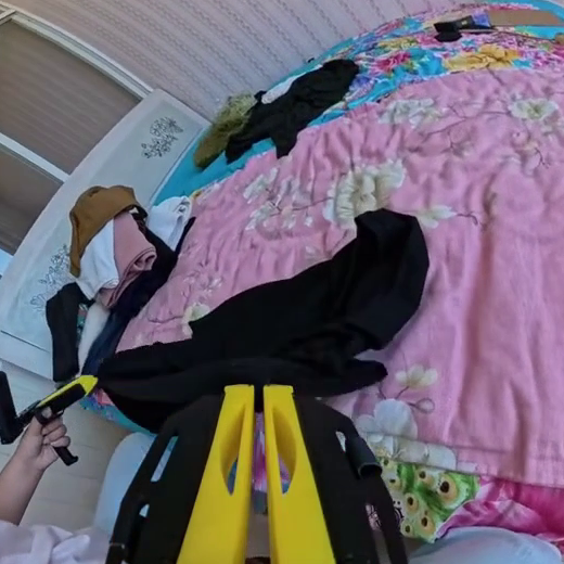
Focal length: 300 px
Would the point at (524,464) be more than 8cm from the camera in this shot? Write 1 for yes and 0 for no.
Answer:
1
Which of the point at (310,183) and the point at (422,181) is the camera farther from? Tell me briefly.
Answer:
I'd go with the point at (310,183).
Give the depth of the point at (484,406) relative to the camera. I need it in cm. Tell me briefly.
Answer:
Estimated at 21.1cm.
